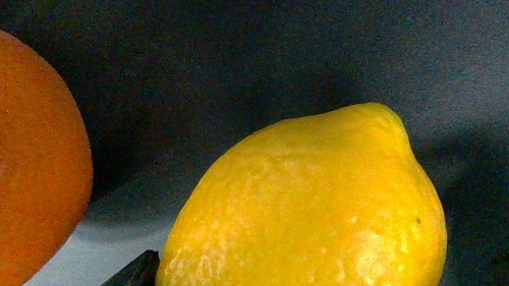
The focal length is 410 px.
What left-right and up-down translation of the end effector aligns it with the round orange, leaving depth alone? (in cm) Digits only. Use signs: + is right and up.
-7.7, 2.4
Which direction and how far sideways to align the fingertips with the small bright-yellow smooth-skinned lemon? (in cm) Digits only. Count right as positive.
-0.6
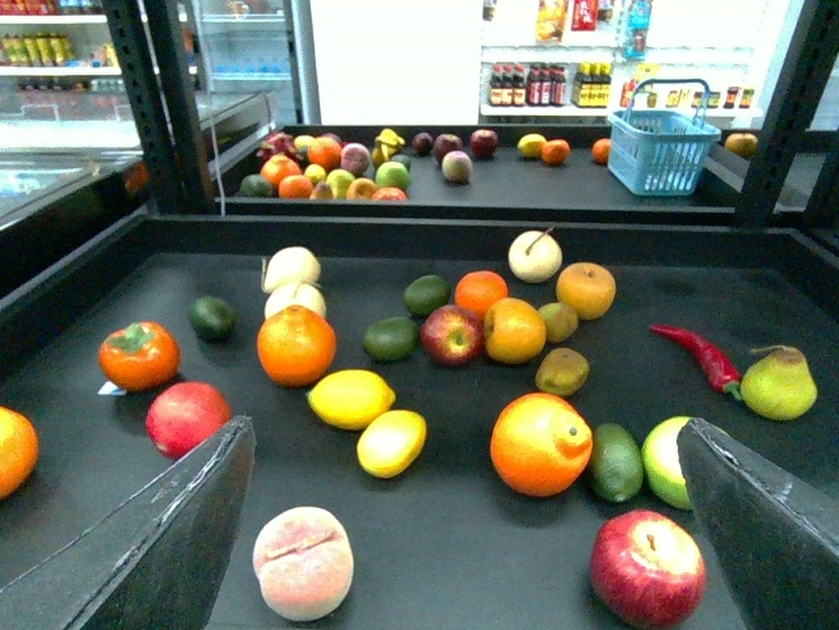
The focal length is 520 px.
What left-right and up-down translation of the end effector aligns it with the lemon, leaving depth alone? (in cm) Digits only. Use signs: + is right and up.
-3.6, -30.7
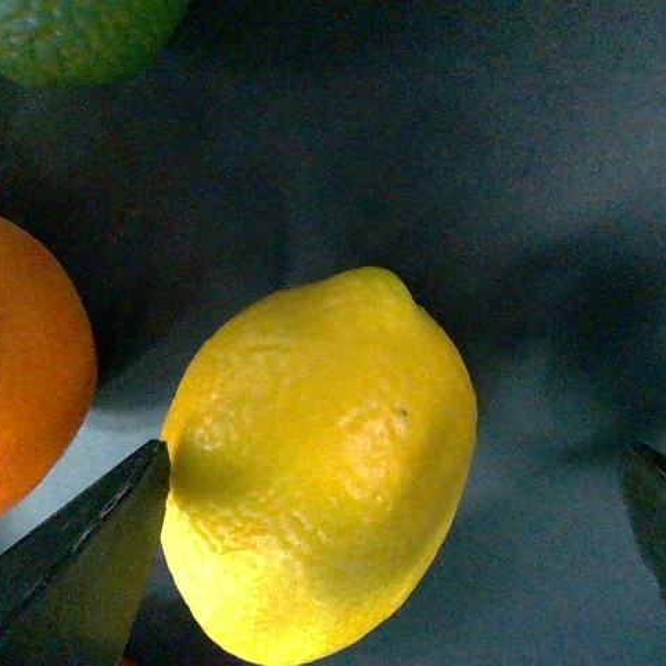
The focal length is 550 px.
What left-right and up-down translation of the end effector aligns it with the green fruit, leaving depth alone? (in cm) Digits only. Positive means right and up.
-6.6, 6.8
